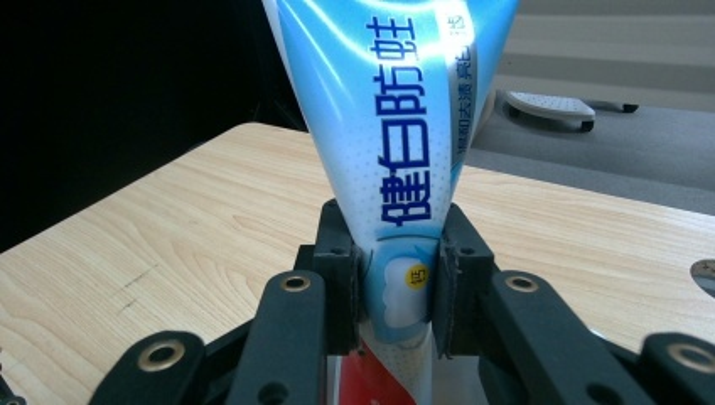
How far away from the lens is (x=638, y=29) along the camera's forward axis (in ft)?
3.484

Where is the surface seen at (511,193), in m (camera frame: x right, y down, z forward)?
(0.151, -0.009, 0.357)

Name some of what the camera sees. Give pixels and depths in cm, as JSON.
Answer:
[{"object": "blue tube", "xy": [397, 142], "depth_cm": 7.5}]

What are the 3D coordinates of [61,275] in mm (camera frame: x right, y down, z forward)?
(-252, 63, 310)

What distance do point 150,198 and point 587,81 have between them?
132.4cm

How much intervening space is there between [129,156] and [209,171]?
1.148m

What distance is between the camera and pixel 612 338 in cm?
22.7

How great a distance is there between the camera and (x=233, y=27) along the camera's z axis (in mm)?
1454

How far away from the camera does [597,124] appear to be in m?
1.747

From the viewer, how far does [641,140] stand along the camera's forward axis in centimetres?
159.5

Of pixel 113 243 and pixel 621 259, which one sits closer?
pixel 621 259

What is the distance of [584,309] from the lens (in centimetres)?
24.6

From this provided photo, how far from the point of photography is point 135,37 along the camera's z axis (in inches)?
47.99

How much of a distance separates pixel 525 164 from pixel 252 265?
57.33 inches

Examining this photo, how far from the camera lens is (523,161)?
5.041 feet

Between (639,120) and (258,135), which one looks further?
(639,120)

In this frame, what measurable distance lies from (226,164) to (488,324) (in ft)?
1.391
